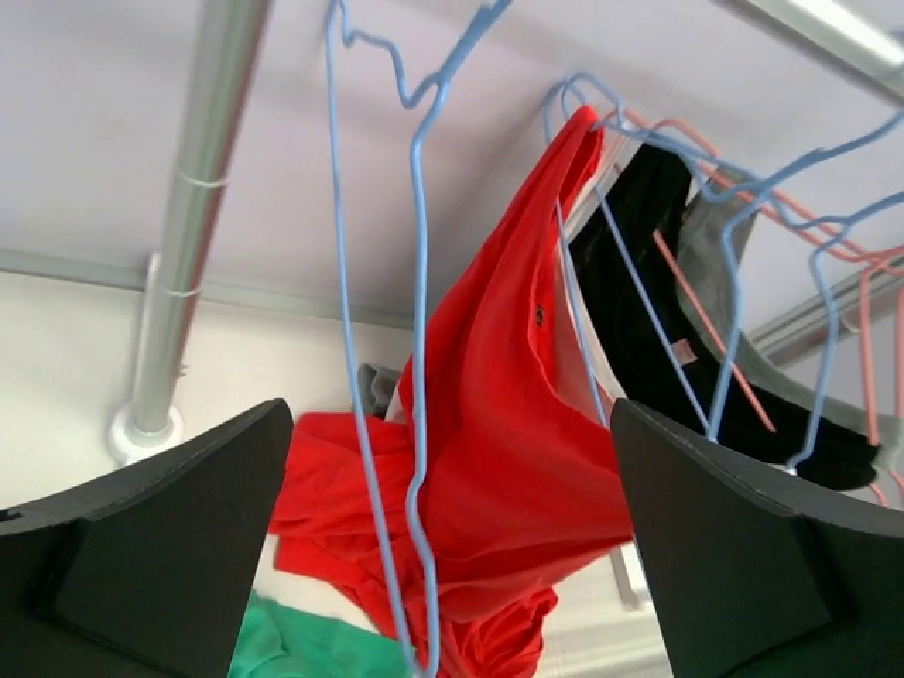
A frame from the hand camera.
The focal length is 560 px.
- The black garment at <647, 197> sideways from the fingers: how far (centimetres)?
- Something like 15.7cm right.
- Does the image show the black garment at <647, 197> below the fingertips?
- No.
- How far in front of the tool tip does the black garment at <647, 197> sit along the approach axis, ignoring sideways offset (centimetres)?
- 29.6cm forward.
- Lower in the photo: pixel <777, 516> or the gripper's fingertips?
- In the photo, pixel <777, 516> appears lower than the gripper's fingertips.
